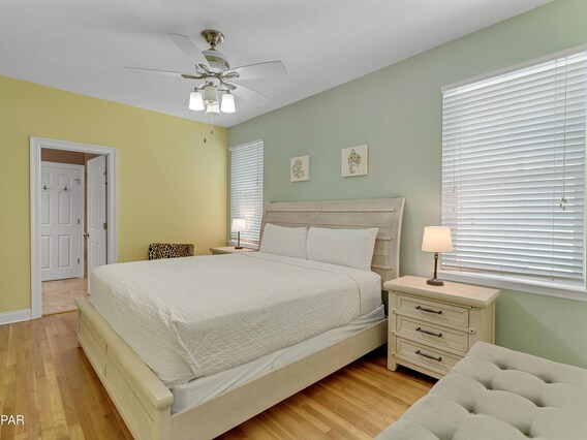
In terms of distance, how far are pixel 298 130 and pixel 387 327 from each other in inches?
98.8

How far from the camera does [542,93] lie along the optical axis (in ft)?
7.45

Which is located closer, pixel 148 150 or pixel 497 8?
pixel 497 8

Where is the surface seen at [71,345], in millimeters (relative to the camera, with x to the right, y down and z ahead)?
(-2005, 1133, 2822)

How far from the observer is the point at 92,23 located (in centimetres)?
234

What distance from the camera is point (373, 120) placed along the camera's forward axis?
3222 mm

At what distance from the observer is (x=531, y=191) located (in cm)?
231

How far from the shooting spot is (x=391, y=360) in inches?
99.6

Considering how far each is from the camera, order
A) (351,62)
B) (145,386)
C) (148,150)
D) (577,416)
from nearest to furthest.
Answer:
(577,416) → (145,386) → (351,62) → (148,150)

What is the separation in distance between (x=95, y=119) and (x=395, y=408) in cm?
431

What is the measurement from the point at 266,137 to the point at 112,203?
2.22 meters

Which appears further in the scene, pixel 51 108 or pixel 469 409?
pixel 51 108

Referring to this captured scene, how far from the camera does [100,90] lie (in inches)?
141

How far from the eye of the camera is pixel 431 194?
2.81m

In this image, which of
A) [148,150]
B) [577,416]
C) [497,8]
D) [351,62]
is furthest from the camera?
[148,150]

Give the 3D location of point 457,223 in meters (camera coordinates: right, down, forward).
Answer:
(1.33, 0.03, 2.67)

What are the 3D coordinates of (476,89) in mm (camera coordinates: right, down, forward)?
(1427, -1022, 2569)

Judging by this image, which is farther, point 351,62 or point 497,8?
point 351,62

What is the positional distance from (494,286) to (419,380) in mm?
896

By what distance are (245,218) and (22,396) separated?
327cm

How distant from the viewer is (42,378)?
225 cm

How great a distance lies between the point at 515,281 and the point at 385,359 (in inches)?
45.4

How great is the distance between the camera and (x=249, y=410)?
175cm
